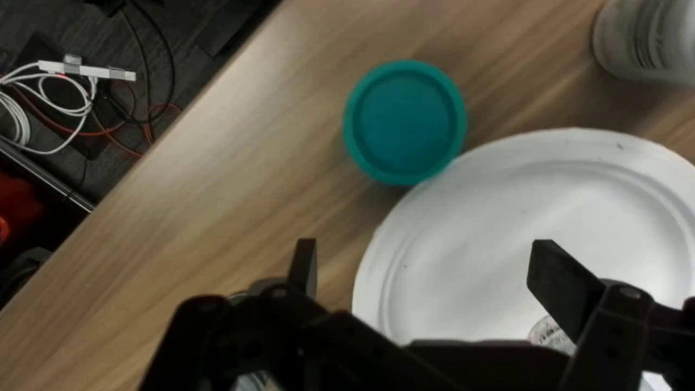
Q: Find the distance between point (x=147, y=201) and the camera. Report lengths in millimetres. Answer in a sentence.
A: The z-distance from the camera to point (x=147, y=201) is 236 millimetres.
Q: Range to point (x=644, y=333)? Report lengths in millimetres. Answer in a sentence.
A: Along the camera's viewing axis, point (x=644, y=333) is 91 millimetres out.
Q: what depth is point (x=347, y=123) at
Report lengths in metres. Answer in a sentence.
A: Point (x=347, y=123) appears at a camera distance of 0.164 metres.
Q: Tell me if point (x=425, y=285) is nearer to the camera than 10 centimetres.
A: No
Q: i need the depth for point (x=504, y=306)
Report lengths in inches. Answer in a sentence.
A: Seen from the camera, point (x=504, y=306) lies at a depth of 10.0 inches.
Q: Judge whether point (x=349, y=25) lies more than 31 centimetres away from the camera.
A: No
